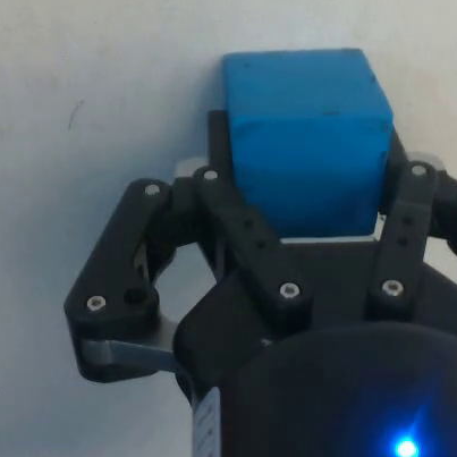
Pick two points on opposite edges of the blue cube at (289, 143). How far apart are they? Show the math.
Actual size ≈ 4.6 cm
Opposite edges: (232, 146), (389, 140)
Apparent size = √((389 - 232)² + (146 - 140)²) = 157 px
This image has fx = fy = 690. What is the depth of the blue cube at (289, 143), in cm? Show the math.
Distance from the camera = focal length × actual size / apparent size = 690 × 4.6 / 157 = 20.2 cm
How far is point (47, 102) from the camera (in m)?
0.256
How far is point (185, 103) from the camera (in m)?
0.260
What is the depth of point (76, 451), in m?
0.393
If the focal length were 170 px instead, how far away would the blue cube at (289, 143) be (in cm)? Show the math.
Distance from the camera = focal length × actual size / apparent size = 170 × 4.6 / 157 = 5.0 cm
